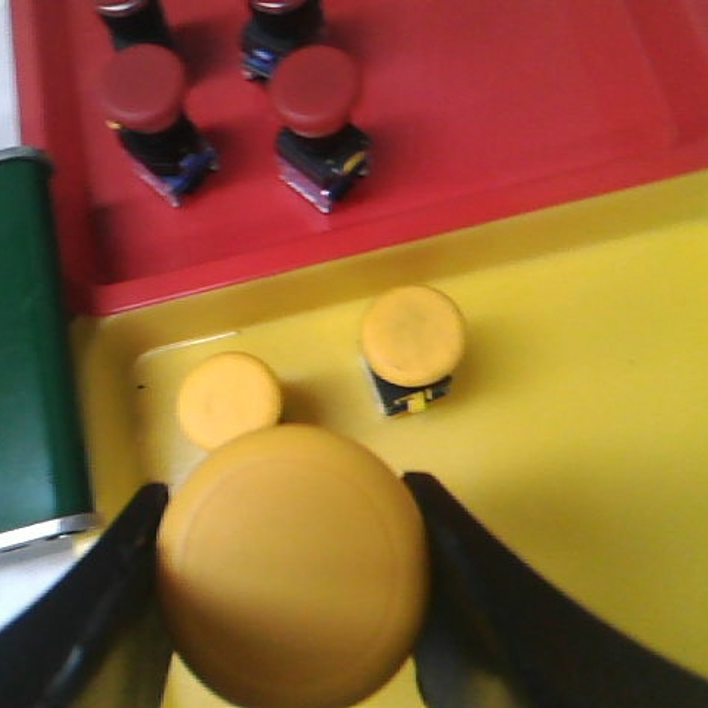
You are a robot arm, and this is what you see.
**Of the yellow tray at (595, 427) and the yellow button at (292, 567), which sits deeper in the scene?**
The yellow tray.

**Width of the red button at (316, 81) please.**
Around 1.4 in, I'd say.

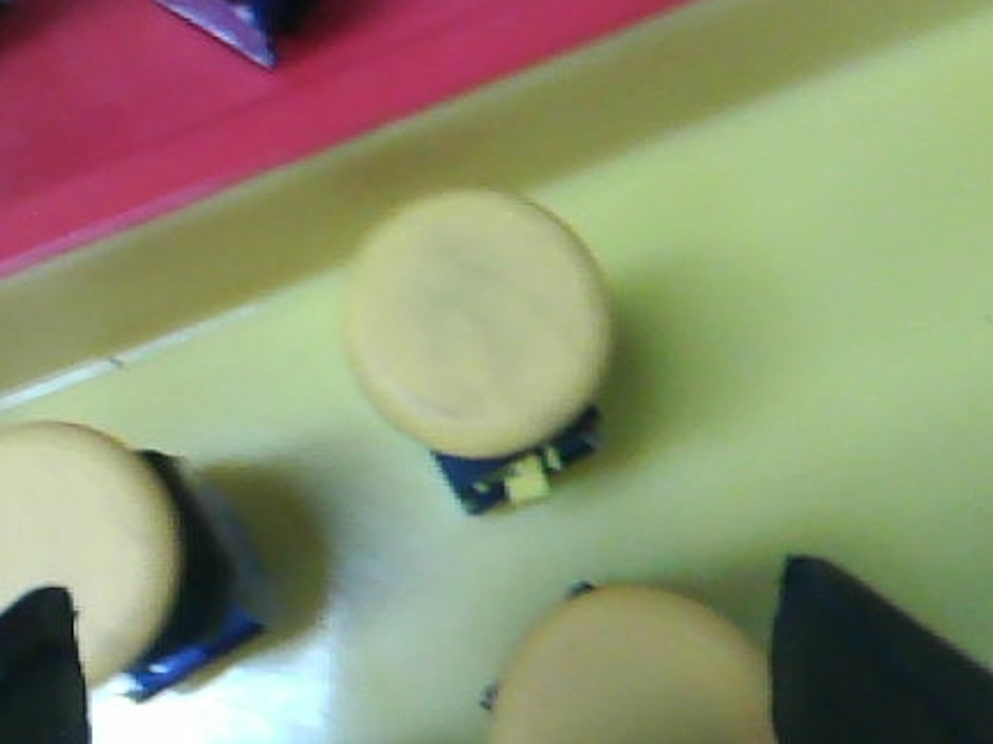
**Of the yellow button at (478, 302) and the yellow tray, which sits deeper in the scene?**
The yellow tray.

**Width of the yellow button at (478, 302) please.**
Around 1.4 in, I'd say.

